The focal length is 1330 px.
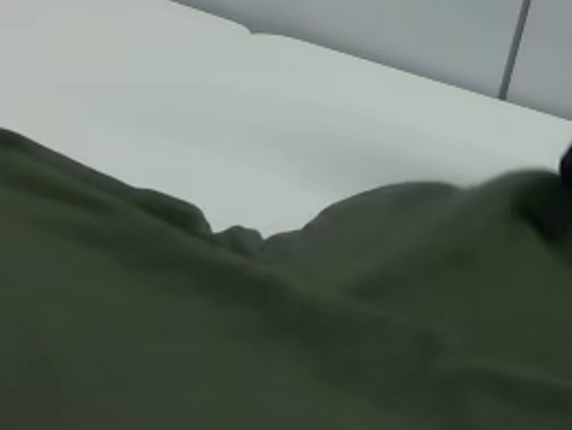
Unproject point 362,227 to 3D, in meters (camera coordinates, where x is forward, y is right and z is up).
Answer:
(0.647, 0.037, -0.006)

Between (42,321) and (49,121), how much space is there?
0.246m

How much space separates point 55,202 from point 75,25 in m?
0.341

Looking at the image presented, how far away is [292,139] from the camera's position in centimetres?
78.4

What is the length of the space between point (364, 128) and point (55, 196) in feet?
0.886

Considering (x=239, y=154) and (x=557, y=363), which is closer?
(x=557, y=363)

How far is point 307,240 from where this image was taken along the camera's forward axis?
2.055 ft

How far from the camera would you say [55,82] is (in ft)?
2.607

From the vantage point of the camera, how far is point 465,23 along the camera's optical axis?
0.949 metres

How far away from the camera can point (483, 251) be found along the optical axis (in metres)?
0.636

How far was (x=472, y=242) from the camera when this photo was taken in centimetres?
64.3

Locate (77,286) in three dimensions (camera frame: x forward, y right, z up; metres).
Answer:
(0.535, -0.083, -0.029)

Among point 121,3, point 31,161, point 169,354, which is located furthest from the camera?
point 121,3

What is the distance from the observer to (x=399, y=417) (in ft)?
1.596

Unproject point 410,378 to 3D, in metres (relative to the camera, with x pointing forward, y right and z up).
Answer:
(0.513, 0.047, -0.062)

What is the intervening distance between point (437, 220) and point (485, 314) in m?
0.096

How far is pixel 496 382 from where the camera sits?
0.517m

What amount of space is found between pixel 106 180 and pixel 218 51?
12.41 inches

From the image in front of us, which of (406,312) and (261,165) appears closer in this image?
(406,312)

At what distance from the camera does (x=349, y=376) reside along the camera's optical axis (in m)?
0.508

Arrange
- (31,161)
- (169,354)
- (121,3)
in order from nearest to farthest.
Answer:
(169,354), (31,161), (121,3)

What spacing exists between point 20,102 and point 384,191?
0.698ft

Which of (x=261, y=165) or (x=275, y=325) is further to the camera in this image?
(x=261, y=165)
